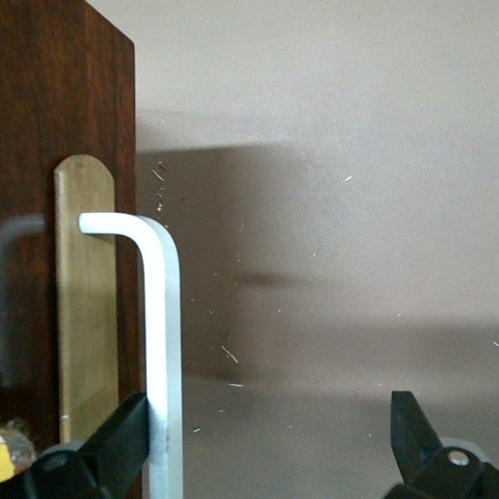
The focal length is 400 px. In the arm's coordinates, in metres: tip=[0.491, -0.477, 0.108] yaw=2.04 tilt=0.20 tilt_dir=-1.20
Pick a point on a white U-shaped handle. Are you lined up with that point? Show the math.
White U-shaped handle: at (156, 244)
Where the gripper would land: (318, 332)
Gap right in the picture: about -0.034 m
Gap up in the picture: about 0.069 m
Picture right, in the arm's axes = (cos(yaw), sin(yaw)) = (cos(2.04), sin(2.04)) = (-0.452, 0.892)
Picture up, in the arm's axes = (-sin(yaw), cos(yaw)) = (-0.892, -0.452)
Move = gap right * picture right + gap up * picture up = -0.034 * (-0.452, 0.892) + 0.069 * (-0.892, -0.452) = (-0.046, -0.062) m
New position = tip + move = (0.491, -0.477) + (-0.046, -0.062) = (0.445, -0.539) m
Length of the move = sqrt((-0.046)^2 + (-0.062)^2) = 0.077 m
Lined up (within 0.02 m)? 0.077 >= 0.02, so no
